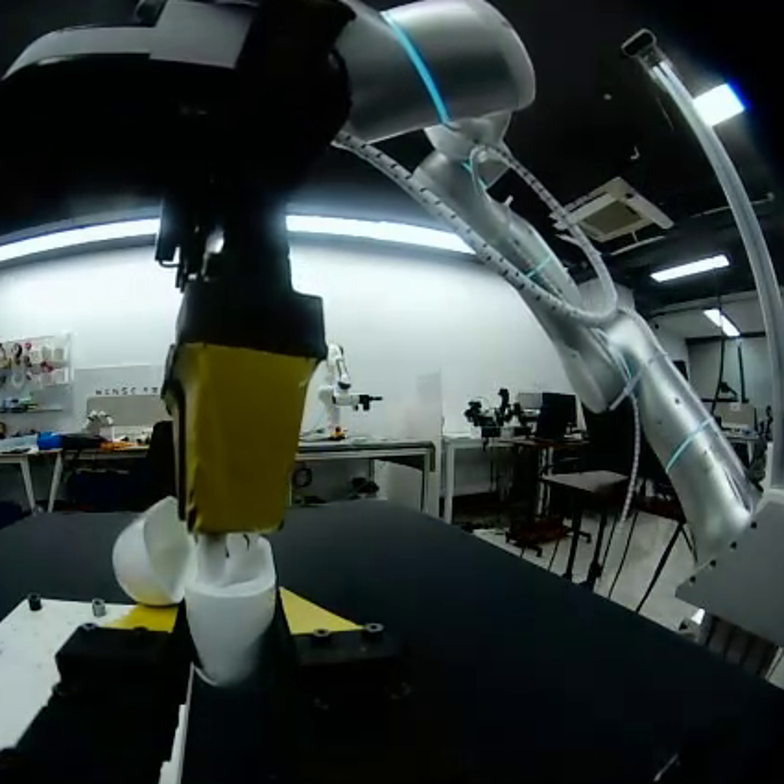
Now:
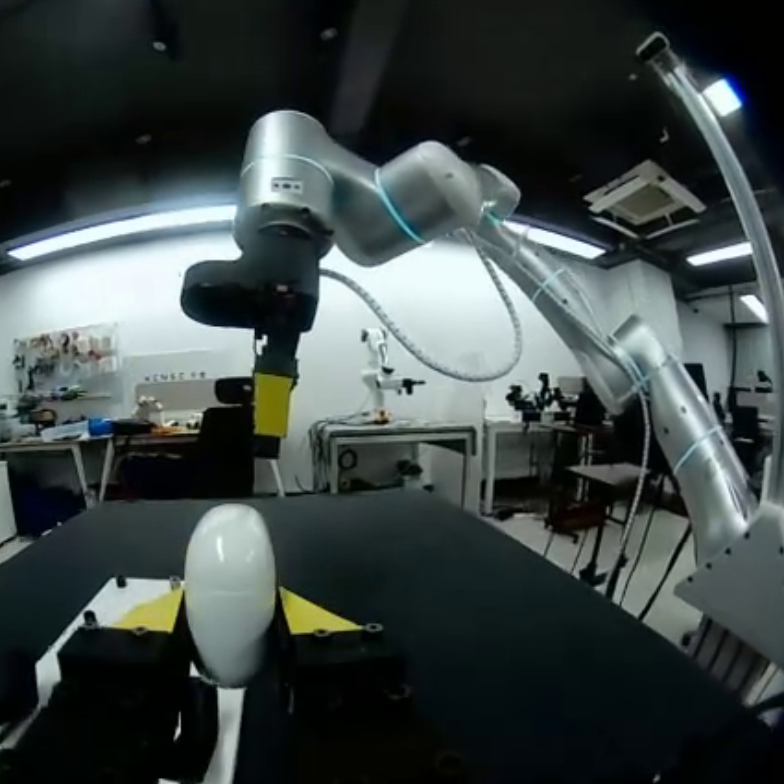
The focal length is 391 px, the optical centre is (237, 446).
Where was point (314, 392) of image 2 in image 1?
hidden
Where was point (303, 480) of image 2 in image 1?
hidden
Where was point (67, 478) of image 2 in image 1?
[15, 494]
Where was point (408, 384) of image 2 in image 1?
[365, 400]
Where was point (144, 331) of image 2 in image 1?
[97, 343]
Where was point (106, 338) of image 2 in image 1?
[58, 349]
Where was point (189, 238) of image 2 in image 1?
[147, 250]
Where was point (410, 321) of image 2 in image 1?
[368, 338]
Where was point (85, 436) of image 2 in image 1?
[34, 449]
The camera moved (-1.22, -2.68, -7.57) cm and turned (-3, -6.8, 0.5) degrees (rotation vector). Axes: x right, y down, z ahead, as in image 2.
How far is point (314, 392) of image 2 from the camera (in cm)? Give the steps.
Match in image 1: hidden, so can't triangulate
Depth ~ 307.0 cm
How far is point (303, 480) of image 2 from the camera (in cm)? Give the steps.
Match in image 1: hidden, so can't triangulate
Depth ~ 310.1 cm
